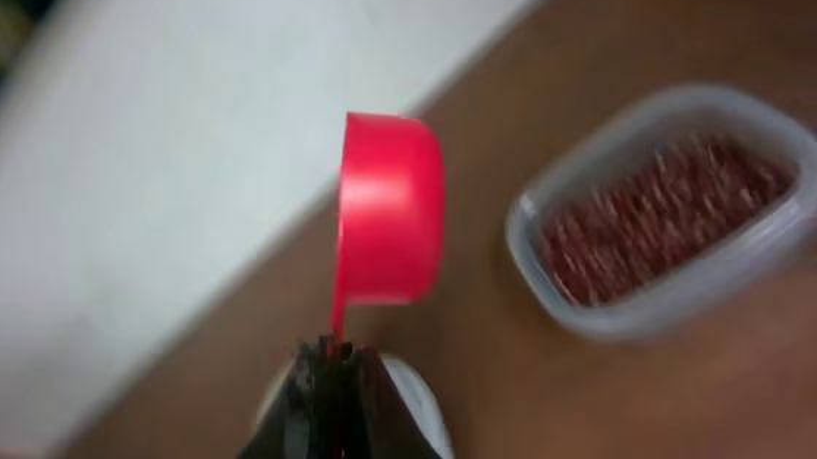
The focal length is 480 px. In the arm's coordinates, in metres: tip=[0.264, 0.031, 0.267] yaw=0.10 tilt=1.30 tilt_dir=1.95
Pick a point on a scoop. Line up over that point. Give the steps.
Scoop: at (386, 210)
Going straight down, the gripper lands: below the picture
Gap right in the picture ≈ 0.020 m
Gap up in the picture ≈ 0.024 m
Picture right, in the arm's axes = (cos(yaw), sin(yaw)) = (cos(0.10), sin(0.10)) = (0.995, 0.100)
Picture up, in the arm's axes = (-sin(yaw), cos(yaw)) = (-0.100, 0.995)
Move = gap right * picture right + gap up * picture up = 0.020 * (0.995, 0.100) + 0.024 * (-0.100, 0.995) = (0.018, 0.026) m
New position = tip + move = (0.264, 0.031) + (0.018, 0.026) = (0.282, 0.057) m
Distance to move = sqrt(0.018^2 + 0.026^2) = 0.032 m
Lined up already (within 0.02 m)? 0.032 >= 0.02, so no
